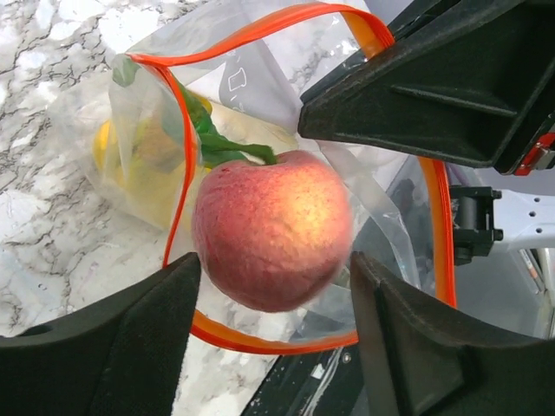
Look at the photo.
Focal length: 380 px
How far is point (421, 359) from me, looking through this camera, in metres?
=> The camera is 0.069 m from point (421, 359).
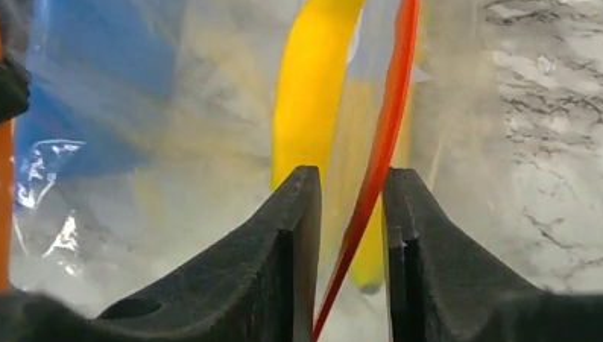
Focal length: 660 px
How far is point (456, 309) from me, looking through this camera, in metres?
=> The camera is 0.072 m from point (456, 309).
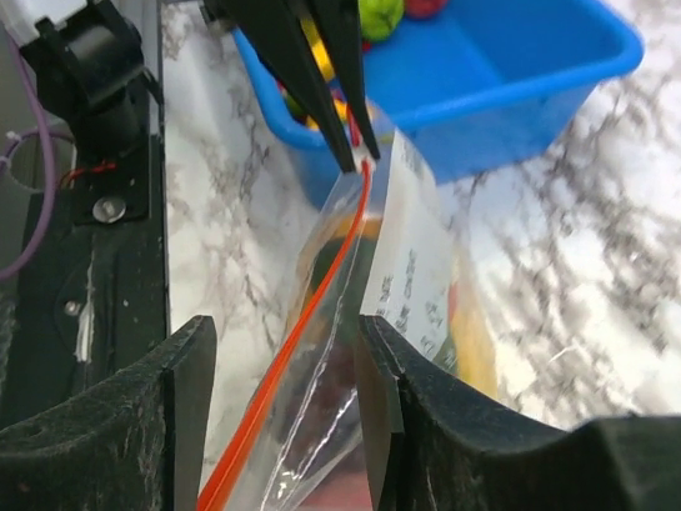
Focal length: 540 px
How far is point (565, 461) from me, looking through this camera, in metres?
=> The camera is 0.041 m from point (565, 461).
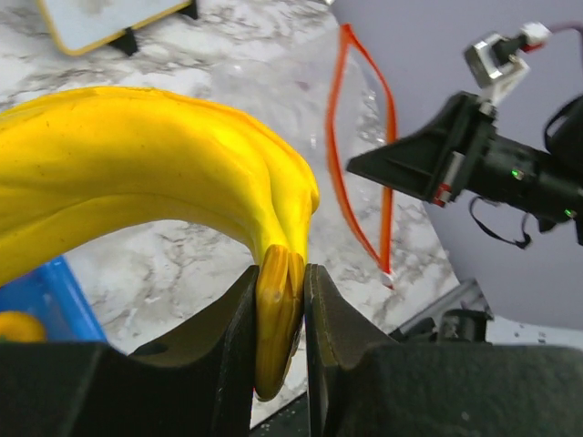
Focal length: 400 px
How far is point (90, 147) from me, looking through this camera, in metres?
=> The camera is 0.140 m from point (90, 147).
